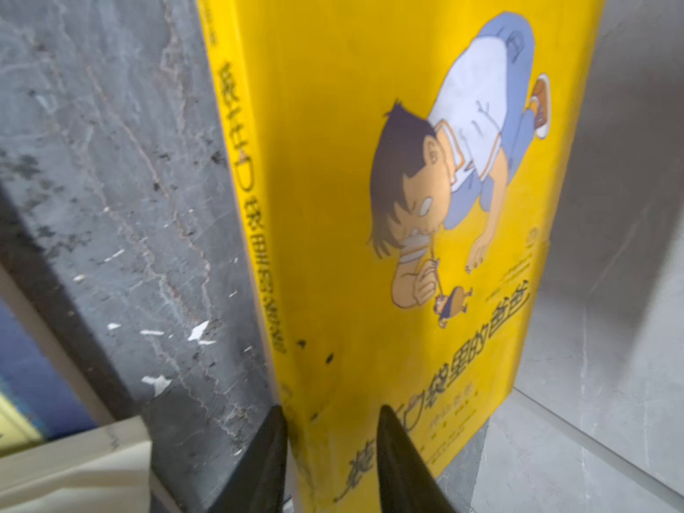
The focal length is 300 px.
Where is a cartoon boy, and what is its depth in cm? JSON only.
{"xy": [446, 162], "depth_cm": 8.9}
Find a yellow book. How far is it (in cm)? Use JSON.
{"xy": [400, 97], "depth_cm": 7.3}
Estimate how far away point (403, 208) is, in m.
0.084
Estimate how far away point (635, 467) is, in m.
0.312
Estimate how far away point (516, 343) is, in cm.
16.8
